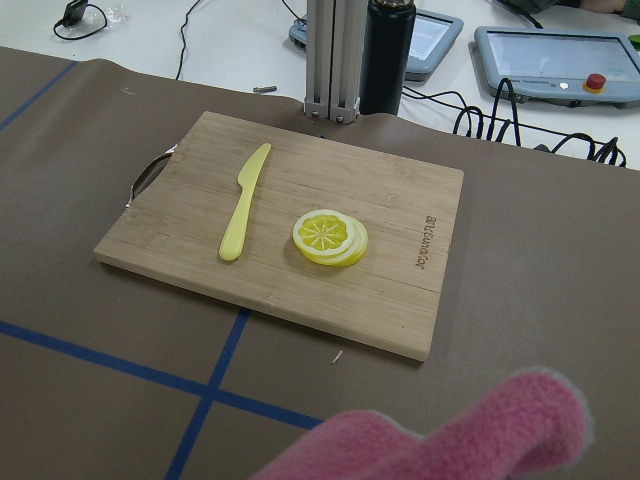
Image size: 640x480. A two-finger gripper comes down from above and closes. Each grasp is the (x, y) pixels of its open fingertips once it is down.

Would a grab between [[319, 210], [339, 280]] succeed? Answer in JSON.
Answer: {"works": true}

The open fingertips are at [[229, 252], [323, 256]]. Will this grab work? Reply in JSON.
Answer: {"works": false, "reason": "finger_hits_object"}

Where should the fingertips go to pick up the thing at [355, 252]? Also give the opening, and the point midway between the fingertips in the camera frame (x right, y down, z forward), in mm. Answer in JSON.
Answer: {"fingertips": [[284, 240], [375, 247]], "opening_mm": 90, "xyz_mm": [9, 5, 453]}

